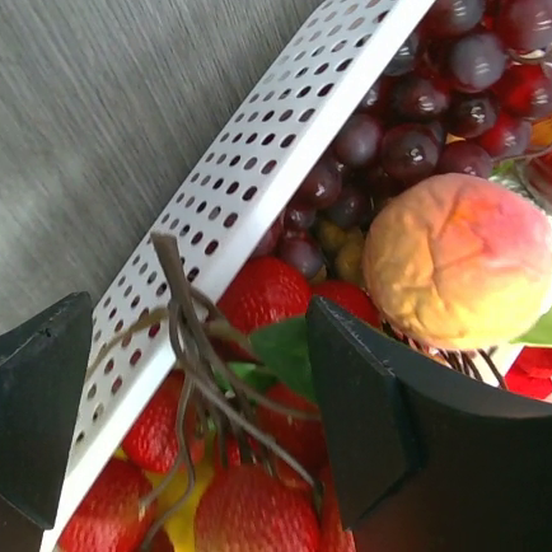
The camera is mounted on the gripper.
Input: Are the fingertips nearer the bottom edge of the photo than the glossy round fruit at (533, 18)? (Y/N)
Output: Y.
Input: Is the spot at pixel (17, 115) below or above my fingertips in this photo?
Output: The spot at pixel (17, 115) appears above the fingertips in the photo.
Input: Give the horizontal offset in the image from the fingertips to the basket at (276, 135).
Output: I need to move sideways to line up with the basket, and the move is 1.1 inches to the right.
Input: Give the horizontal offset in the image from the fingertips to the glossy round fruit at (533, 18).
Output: I need to move sideways to line up with the glossy round fruit at (533, 18), and the move is 4.3 inches to the right.
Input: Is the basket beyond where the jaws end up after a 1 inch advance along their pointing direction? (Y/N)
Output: Y.
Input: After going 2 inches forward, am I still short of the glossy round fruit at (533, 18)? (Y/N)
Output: Y.
